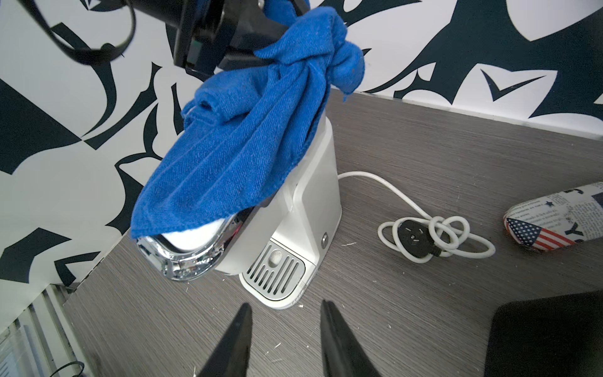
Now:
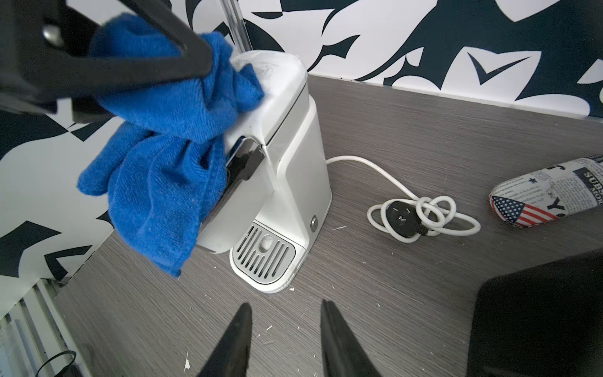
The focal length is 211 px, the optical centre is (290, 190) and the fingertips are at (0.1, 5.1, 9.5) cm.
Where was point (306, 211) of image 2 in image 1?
[317, 228]
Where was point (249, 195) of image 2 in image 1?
[266, 219]
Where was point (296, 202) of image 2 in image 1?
[309, 220]
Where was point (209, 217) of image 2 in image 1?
[229, 246]
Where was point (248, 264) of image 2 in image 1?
[257, 278]
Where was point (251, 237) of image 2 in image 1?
[261, 253]
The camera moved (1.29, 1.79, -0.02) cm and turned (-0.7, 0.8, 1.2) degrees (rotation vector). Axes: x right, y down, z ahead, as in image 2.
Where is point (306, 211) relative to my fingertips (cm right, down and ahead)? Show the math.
In image 1: (317, 228)
Lens distortion: small
With the camera's turn undone = (317, 228) rotated by (0.7, -0.8, -1.2) degrees = (315, 225)
Disparity in y = 225 − 211 = 14 px
Pixels from centre = 225 − 190 = 35 px
Depth = (focal length × move down − pixels from centre × move ahead) ÷ disparity = (211 × 1.79 − 35 × (-0.02)) ÷ 14 = (377.69 − (-0.7)) ÷ 14 = 378.39 ÷ 14 = 27.0 cm
Right of the camera ≈ 2.0 cm
Down from the camera ≈ 2.5 cm
Offset = (right, down, depth) − fingertips = (2.0, 2.5, 27.0) − (0.1, 5.1, 9.5) = (1.9, -2.6, 17.5) cm
Would closing now pinch that exact spot? no
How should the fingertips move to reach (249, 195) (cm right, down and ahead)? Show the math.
In image 1: (266, 219)
Lens distortion: small, but non-square pixels can throw off triangulation
Depth by eye ≈ 18.1 cm
Right of the camera = (x − centre x) × depth ÷ focal length = (249 − 290) × 18.1 ÷ 211 = -3.5 cm
Down from the camera = (y − centre y) × depth ÷ focal length = (195 − 190) × 18.1 ÷ 211 = 0.4 cm
Offset = (right, down, depth) − fingertips = (-3.5, 0.4, 18.1) − (0.1, 5.1, 9.5) = (-3.6, -4.7, 8.6) cm
Would closing now pinch that exact spot? no
